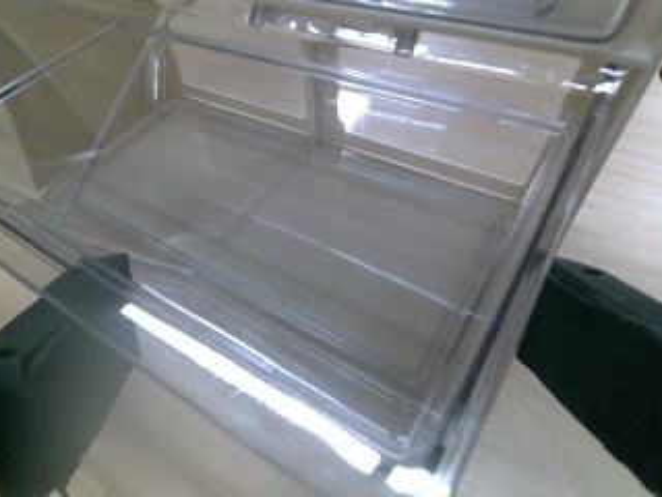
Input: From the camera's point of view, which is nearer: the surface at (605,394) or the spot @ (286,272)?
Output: The surface at (605,394).
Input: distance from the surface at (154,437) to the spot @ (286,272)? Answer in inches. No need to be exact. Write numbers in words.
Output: Four inches.
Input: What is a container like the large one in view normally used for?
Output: Storing or holding things
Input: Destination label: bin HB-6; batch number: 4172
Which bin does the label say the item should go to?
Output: Bin HB-6
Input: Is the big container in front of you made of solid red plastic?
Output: No, the container is clear and see-through.
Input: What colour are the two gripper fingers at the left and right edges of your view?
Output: They are very dark, close to black.
